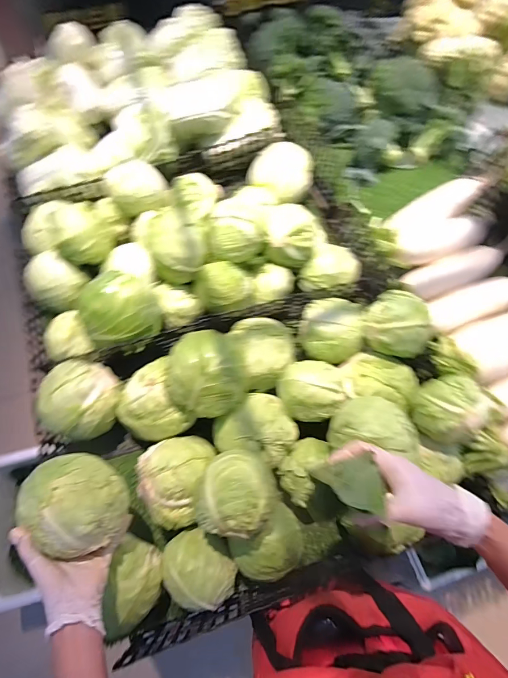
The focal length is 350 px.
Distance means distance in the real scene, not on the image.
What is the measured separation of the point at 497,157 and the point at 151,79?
910 mm

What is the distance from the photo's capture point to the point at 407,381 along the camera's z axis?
62.4 centimetres

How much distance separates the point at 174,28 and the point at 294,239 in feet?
2.681

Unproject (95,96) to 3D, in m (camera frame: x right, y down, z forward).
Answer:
(-0.423, -0.631, 0.977)

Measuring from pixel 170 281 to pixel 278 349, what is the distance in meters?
0.271

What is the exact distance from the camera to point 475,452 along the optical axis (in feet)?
2.024

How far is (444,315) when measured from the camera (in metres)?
0.806

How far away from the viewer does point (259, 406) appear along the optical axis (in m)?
0.592

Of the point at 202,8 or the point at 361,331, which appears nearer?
the point at 361,331

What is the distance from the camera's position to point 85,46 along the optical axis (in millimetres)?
968

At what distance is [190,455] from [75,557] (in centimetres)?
21.3

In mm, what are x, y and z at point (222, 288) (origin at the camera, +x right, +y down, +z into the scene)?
(-63, -92, 686)

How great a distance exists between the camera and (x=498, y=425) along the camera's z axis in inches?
25.39

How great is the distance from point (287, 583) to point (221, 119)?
0.997 metres

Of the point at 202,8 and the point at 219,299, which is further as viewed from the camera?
the point at 202,8

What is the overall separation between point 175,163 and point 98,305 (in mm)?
467

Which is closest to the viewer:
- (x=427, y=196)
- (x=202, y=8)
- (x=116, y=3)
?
(x=427, y=196)

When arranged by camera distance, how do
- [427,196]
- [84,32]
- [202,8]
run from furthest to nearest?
[202,8] > [84,32] > [427,196]

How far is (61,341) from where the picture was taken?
2.240 feet

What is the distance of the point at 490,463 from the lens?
608 millimetres

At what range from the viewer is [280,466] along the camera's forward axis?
59.8 cm

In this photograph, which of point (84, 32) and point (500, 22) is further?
point (500, 22)

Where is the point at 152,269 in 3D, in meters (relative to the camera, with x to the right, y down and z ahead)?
(-0.222, -0.143, 0.764)
